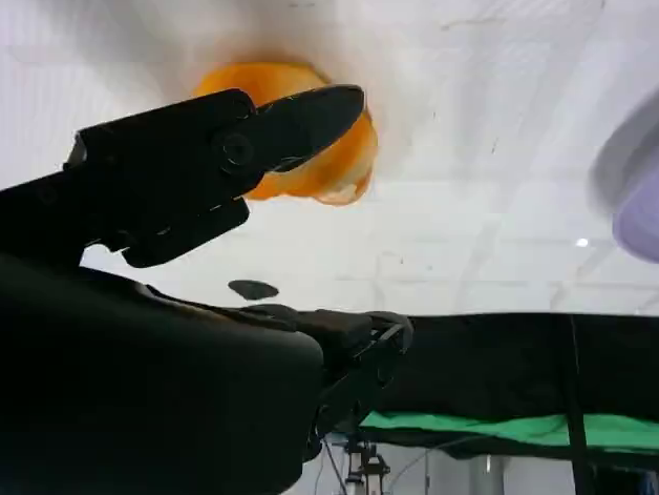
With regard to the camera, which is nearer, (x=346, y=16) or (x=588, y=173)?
(x=346, y=16)

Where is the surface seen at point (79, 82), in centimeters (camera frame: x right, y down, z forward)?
(-12.2, -8.1, 20.0)

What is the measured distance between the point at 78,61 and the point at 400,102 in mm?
149

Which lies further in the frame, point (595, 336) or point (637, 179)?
point (595, 336)

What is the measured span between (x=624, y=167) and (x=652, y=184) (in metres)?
0.018

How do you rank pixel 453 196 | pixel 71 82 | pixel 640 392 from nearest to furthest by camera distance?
pixel 71 82, pixel 453 196, pixel 640 392

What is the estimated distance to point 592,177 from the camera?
0.228 metres

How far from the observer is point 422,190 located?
0.255 meters

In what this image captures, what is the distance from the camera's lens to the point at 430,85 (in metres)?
0.180

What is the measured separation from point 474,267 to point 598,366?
0.541 m

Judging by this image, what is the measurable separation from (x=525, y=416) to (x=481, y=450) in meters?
0.223

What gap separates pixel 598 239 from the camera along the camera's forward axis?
0.290 meters

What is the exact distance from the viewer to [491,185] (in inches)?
9.54

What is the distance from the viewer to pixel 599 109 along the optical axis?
0.604 ft

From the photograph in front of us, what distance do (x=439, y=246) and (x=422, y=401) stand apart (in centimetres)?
57.9

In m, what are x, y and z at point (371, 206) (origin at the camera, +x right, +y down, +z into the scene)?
(0.029, -0.028, 0.278)

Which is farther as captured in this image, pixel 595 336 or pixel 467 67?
pixel 595 336

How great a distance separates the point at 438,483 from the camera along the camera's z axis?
1509mm

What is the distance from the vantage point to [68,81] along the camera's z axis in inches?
7.89

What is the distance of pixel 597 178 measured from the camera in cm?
22.9

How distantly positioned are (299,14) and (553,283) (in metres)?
0.328

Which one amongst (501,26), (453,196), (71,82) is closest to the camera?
(501,26)

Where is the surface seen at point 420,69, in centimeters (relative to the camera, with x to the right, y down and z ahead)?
(3.8, -7.5, 17.3)
